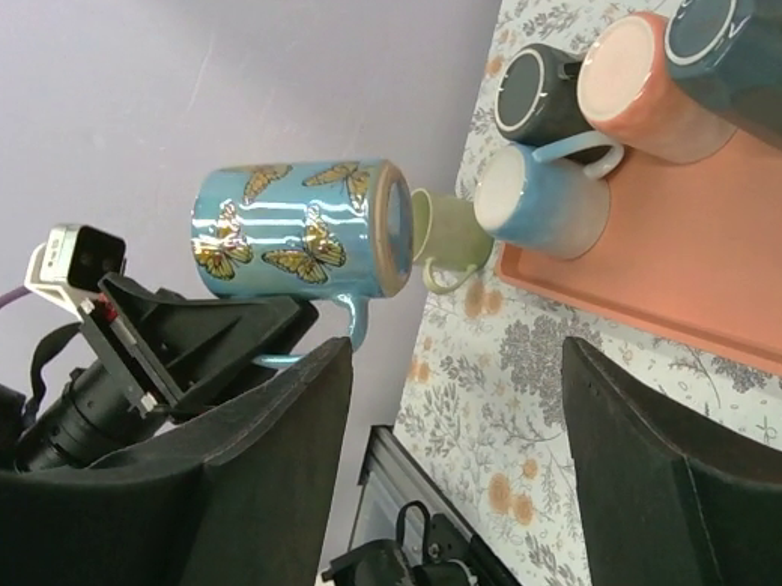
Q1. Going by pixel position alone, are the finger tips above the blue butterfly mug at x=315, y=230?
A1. No

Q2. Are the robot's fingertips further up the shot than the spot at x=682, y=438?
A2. Yes

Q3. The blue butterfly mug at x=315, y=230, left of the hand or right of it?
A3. Left

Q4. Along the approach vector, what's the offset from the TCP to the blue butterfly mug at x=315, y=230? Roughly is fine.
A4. About 15 cm

